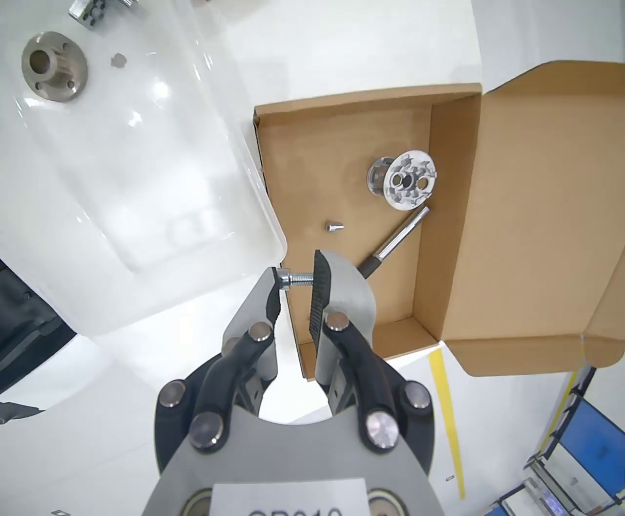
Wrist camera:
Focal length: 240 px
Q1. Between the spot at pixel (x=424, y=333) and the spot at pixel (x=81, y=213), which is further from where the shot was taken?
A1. the spot at pixel (x=424, y=333)

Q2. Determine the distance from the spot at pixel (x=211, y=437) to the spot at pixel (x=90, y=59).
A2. 0.312 meters

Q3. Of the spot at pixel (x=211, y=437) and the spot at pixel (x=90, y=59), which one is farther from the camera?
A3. the spot at pixel (x=90, y=59)

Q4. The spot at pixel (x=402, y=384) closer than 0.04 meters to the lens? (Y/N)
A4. N

